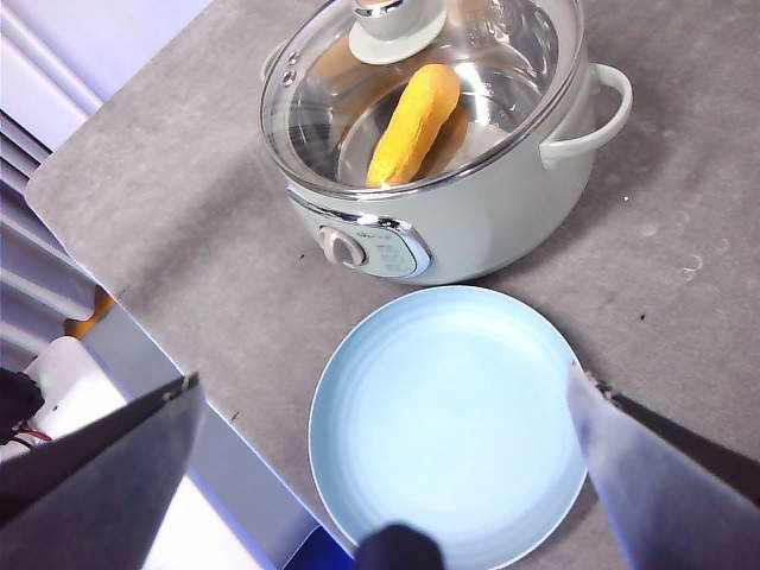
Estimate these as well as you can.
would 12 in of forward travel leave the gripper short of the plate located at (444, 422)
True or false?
False.

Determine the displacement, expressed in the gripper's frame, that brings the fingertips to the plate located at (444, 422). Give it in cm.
4.1 cm right / 16.2 cm down / 21.0 cm forward.

